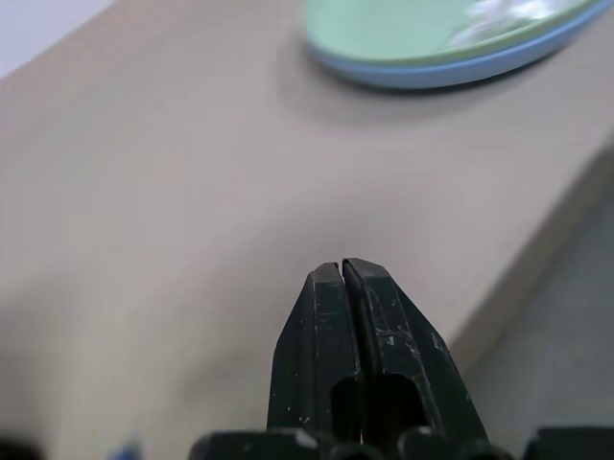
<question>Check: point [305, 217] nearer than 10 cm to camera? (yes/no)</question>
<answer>no</answer>
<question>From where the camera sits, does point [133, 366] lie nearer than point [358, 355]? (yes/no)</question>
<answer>no</answer>
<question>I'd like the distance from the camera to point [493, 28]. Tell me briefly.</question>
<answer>Depth: 20.4 cm.</answer>
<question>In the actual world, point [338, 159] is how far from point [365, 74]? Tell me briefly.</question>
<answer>Estimated: 5.5 cm.</answer>
